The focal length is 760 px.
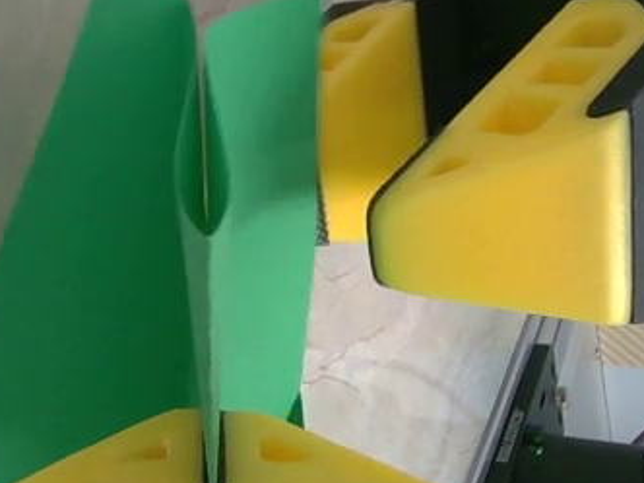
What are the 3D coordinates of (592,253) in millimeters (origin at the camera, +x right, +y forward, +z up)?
(39, 118, -1)

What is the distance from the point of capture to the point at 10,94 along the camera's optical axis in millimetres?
133

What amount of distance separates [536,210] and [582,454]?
33.7 centimetres

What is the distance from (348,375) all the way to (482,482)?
0.171 m

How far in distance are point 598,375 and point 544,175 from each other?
0.663 metres

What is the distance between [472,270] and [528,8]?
0.080m

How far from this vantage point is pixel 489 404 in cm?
42.0

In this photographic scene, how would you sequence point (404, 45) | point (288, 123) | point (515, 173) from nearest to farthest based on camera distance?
point (515, 173)
point (288, 123)
point (404, 45)

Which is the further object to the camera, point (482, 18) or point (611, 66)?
point (482, 18)

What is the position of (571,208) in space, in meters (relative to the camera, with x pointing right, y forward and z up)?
(0.035, 0.116, 0.005)

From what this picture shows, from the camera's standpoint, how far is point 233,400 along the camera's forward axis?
5.39 inches

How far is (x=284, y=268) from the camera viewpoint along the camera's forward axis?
145mm

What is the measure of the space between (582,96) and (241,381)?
0.241ft

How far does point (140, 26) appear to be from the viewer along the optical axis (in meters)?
0.160

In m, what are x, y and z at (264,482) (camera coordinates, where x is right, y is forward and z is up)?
(-0.006, 0.075, -0.023)

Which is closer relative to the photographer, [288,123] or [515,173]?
[515,173]

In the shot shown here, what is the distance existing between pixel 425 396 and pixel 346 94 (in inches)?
7.86

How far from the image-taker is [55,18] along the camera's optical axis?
143 mm

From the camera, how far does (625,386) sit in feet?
2.493

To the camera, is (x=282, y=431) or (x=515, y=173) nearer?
(x=282, y=431)

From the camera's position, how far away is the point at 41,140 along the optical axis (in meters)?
0.139

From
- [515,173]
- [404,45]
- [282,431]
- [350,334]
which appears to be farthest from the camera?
[350,334]

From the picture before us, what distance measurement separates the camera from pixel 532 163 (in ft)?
0.372
